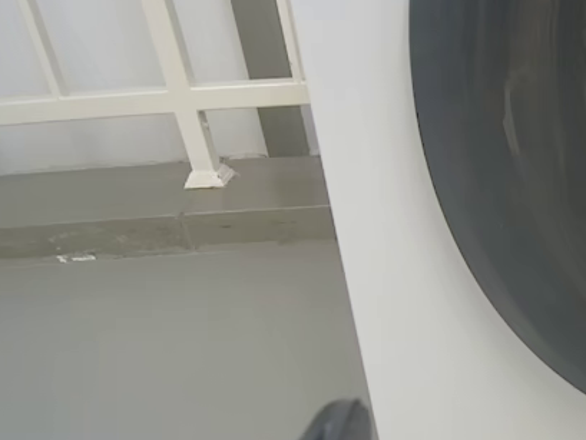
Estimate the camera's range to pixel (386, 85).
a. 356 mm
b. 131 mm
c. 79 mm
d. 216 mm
a. 356 mm
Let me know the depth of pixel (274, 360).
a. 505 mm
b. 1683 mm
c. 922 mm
c. 922 mm
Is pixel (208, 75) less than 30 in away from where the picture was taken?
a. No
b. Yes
a. No
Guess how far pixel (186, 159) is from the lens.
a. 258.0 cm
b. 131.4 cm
b. 131.4 cm
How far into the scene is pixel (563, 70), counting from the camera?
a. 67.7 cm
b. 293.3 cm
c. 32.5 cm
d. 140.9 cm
c. 32.5 cm
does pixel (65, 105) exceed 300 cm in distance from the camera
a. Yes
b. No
b. No
